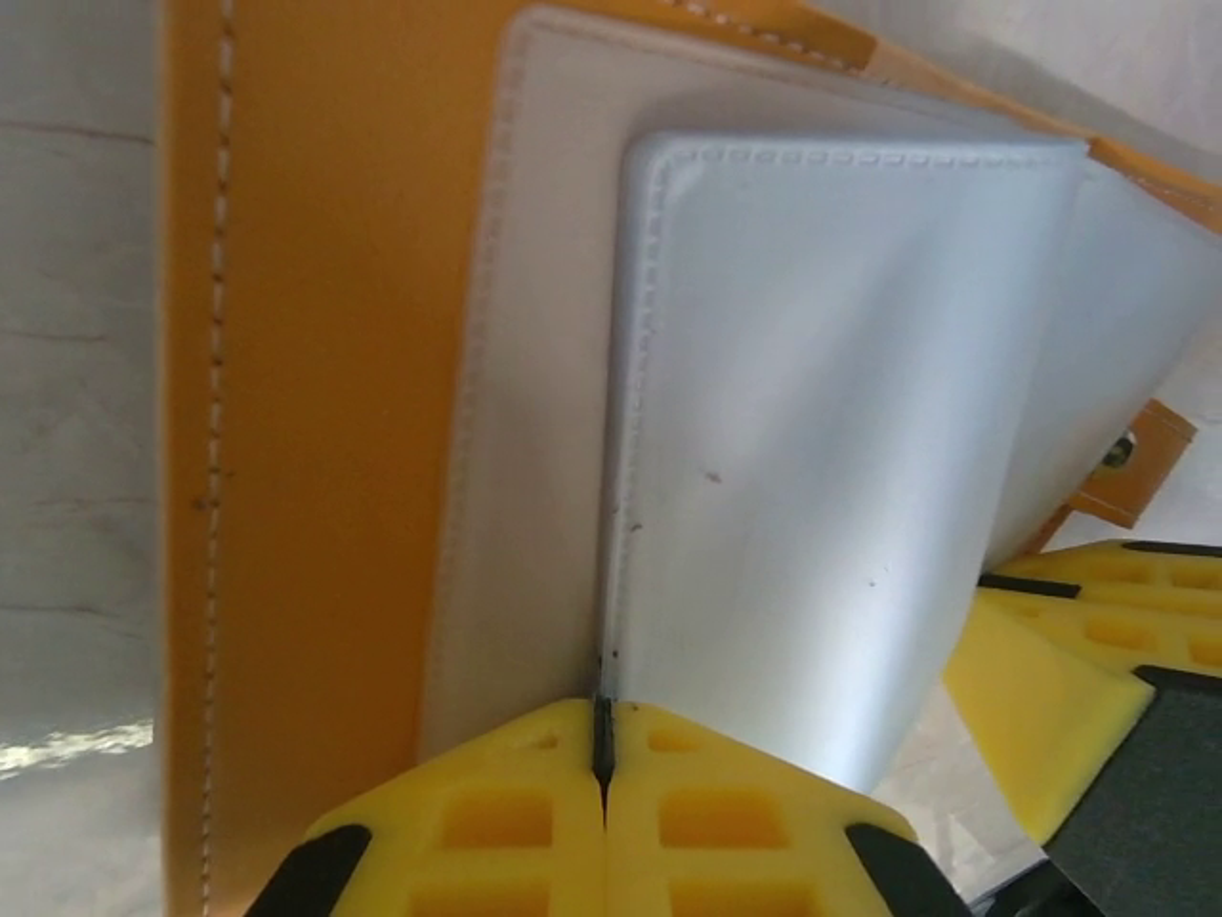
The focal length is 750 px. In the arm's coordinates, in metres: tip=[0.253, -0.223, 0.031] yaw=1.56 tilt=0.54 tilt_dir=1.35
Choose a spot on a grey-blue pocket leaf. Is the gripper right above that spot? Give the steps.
Grey-blue pocket leaf: pixel (820, 440)
Going straight down, the gripper lands at: (571, 695)
Error right in the image ≈ 0.038 m
Error up in the image ≈ 0.027 m
Image right, in the arm's axes = (cos(yaw), sin(yaw)) = (cos(1.56), sin(1.56)) = (0.011, 1.000)
Image up, in the arm's axes = (-sin(yaw), cos(yaw)) = (-1.000, 0.011)
Move = error right × image right + error up × image up = 0.038 × (0.011, 1.000) + 0.027 × (-1.000, 0.011) = (-0.027, 0.038) m
New position = tip + move = (0.253, -0.223) + (-0.027, 0.038) = (0.226, -0.185) m
Length of the move = √((-0.027)² + 0.038²) = 0.047 m
Lined up (within 0.02 m)? 0.047 ≥ 0.02, so no
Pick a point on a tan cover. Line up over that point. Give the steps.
Tan cover: pixel (308, 381)
Going straight down, the gripper lands at: (571, 695)
Error right in the image ≈ -0.023 m
Error up in the image ≈ 0.050 m
Image right, in the arm's axes = (cos(yaw), sin(yaw)) = (cos(1.56), sin(1.56)) = (0.011, 1.000)
Image up, in the arm's axes = (-sin(yaw), cos(yaw)) = (-1.000, 0.011)
Move = error right × image right + error up × image up = -0.023 × (0.011, 1.000) + 0.050 × (-1.000, 0.011) = (-0.050, -0.022) m
New position = tip + move = (0.253, -0.223) + (-0.050, -0.022) = (0.203, -0.245) m
Length of the move = √((-0.050)² + (-0.022)²) = 0.055 m
Lined up already (within 0.02 m)? 0.055 ≥ 0.02, so no
